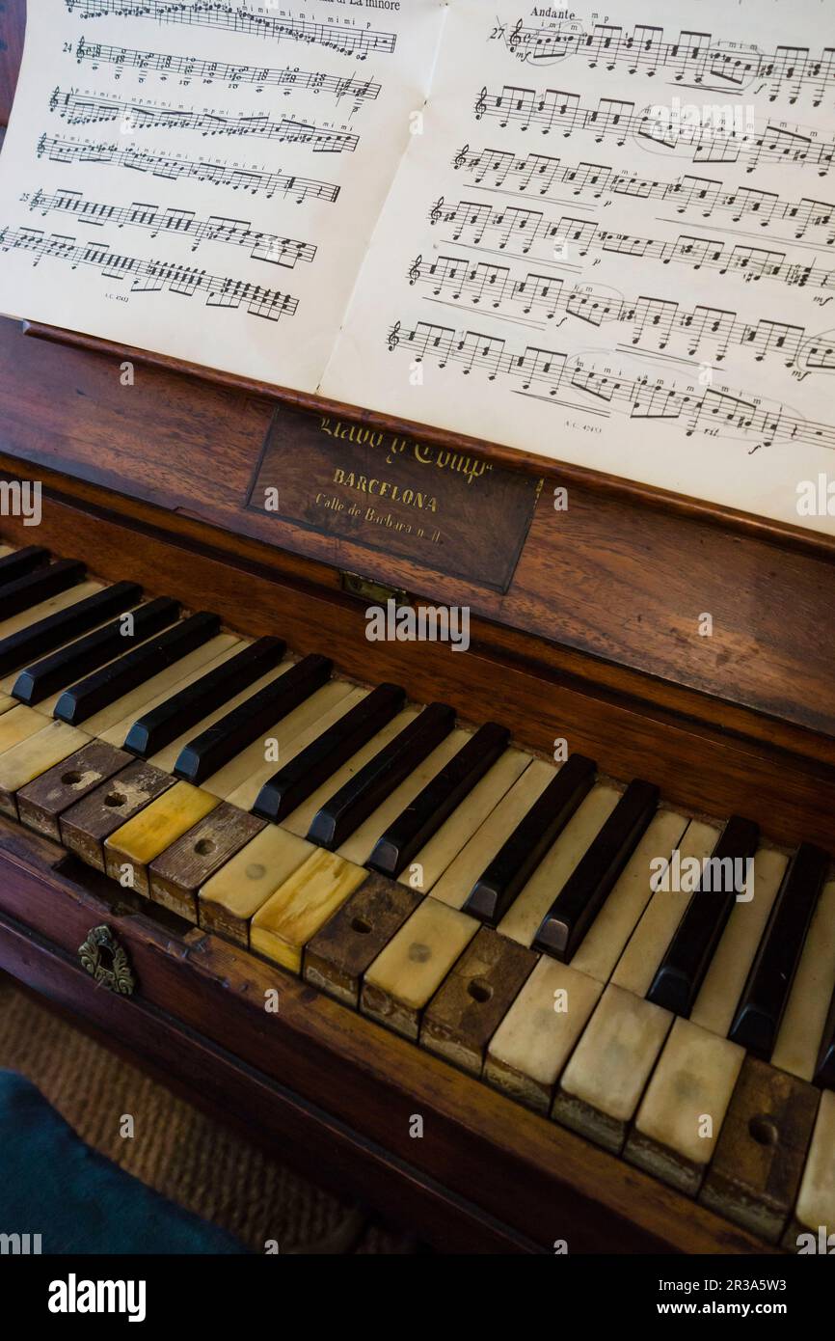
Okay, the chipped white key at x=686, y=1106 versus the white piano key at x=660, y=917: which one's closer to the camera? chipped white key
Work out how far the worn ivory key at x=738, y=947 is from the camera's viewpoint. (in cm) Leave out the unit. 39
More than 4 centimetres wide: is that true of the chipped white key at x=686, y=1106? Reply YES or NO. NO.
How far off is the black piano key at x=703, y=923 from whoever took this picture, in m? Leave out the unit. 0.39
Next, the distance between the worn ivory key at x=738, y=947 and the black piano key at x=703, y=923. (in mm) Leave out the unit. 17
